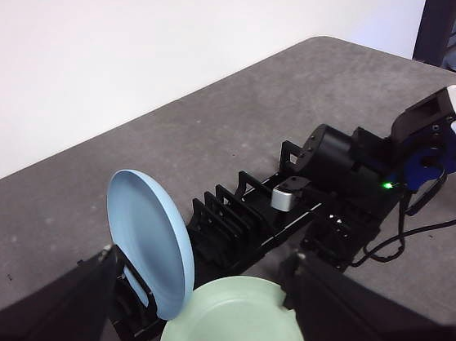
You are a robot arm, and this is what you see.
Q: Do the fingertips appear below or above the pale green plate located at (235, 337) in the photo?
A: above
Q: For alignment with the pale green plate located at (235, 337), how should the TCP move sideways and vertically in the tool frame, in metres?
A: 0.05 metres to the right and 0.28 metres down
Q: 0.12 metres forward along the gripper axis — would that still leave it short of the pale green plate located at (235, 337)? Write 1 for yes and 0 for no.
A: 1
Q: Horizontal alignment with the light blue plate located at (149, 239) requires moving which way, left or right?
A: left
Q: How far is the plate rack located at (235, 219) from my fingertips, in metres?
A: approximately 0.41 metres
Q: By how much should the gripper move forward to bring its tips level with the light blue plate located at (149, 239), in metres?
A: approximately 0.34 metres
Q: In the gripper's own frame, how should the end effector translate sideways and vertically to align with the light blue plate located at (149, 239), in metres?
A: 0.07 metres to the left and 0.18 metres down
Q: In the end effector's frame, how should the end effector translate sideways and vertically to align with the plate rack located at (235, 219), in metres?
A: 0.05 metres to the right and 0.17 metres down
